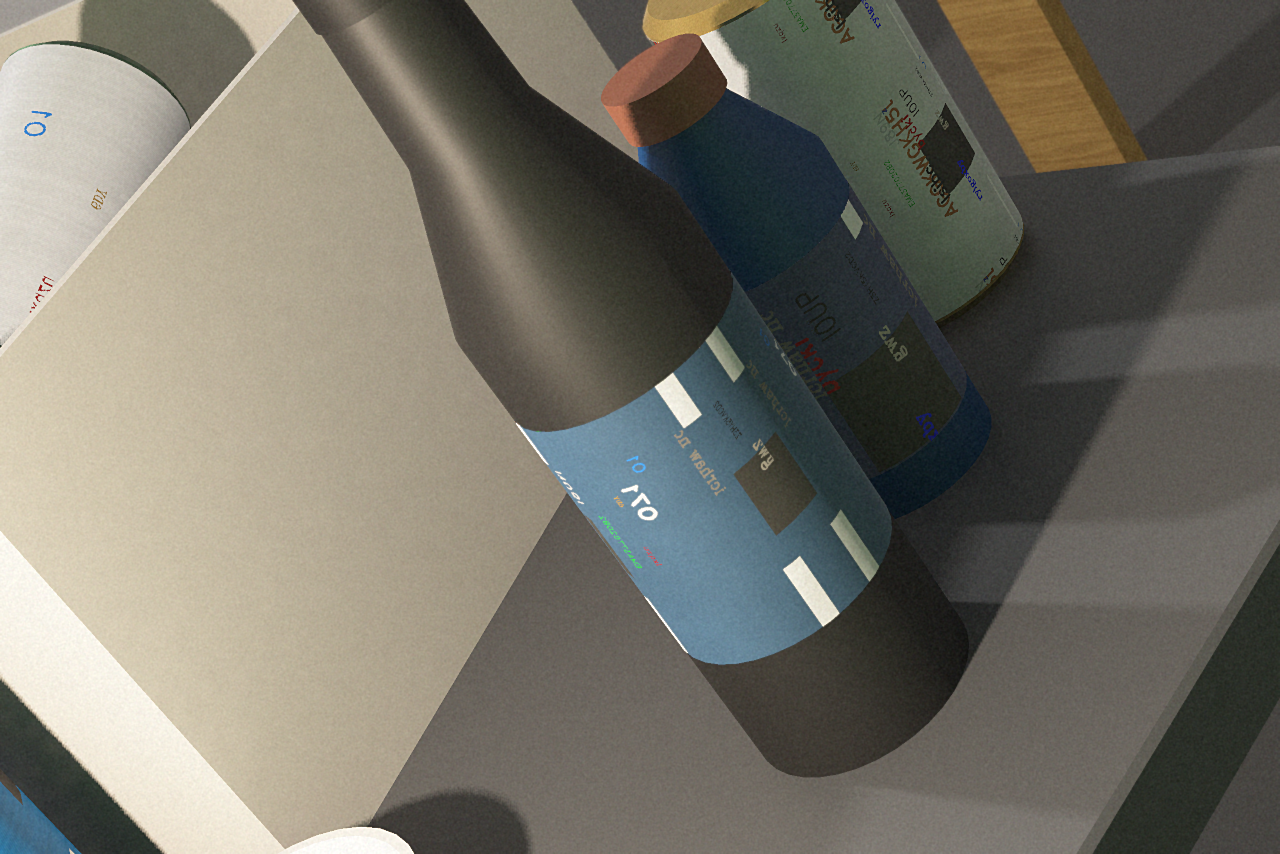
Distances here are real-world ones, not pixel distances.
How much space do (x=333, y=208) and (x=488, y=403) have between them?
8.1 cm

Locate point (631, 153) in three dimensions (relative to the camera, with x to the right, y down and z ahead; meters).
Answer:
(-0.003, -0.093, 0.823)

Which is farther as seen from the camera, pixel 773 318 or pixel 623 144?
pixel 623 144

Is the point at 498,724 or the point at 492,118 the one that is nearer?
the point at 492,118

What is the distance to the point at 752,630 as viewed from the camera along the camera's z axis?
55.7 cm

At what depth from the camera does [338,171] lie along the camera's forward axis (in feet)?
2.34

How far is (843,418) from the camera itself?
0.64 meters

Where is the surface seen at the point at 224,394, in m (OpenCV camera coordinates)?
(-0.115, -0.009, 0.665)

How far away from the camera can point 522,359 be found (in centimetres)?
52.2

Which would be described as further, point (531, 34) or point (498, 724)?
point (531, 34)

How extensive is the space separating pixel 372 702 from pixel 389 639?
20 millimetres

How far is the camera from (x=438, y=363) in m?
0.73

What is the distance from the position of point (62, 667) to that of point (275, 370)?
104 mm

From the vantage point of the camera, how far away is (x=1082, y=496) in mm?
613

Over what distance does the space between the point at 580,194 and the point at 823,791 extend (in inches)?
6.35

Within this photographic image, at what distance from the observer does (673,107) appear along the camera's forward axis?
0.60 meters

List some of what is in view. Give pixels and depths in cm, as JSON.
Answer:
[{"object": "bottle", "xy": [808, 269], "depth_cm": 61.5}]

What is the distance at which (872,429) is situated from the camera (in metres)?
0.64
